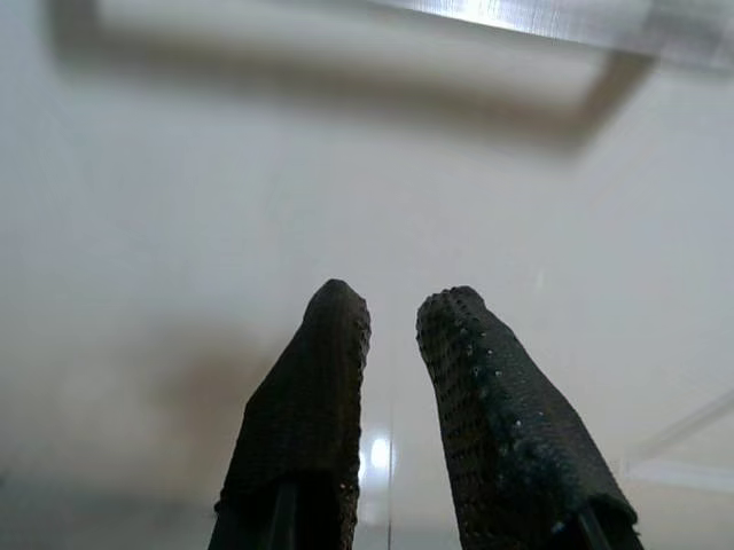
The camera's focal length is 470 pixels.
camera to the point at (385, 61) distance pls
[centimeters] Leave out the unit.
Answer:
16.2
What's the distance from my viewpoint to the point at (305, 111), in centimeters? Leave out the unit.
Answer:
18.3
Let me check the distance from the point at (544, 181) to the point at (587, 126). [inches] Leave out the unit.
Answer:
1.2
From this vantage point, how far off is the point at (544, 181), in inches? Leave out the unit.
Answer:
7.9
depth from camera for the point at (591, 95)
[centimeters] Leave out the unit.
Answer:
16.5
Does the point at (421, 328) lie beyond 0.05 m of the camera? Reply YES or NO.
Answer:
YES
